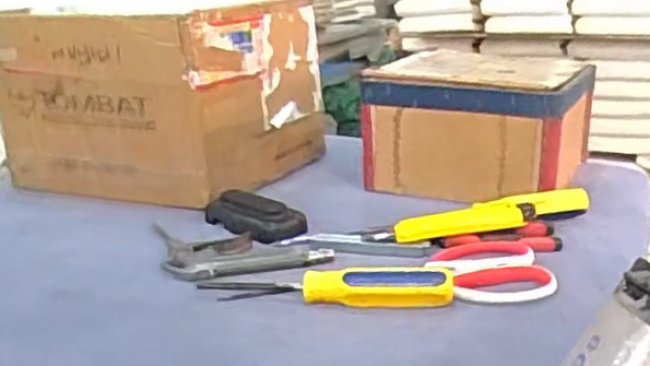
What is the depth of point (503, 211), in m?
0.681
